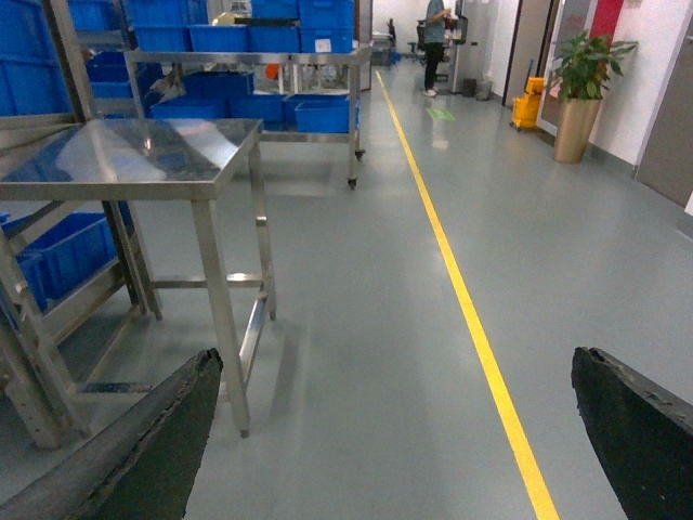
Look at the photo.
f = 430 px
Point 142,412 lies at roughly 0.08 m from the camera.
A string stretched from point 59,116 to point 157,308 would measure 0.75 m.
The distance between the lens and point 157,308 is 1.73 m.
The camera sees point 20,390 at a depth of 1.09 m.
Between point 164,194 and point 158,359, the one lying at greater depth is point 158,359.
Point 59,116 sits 1.30 m from the camera.
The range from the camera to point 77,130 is 1.24 m.
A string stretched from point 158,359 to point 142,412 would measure 1.66 m.
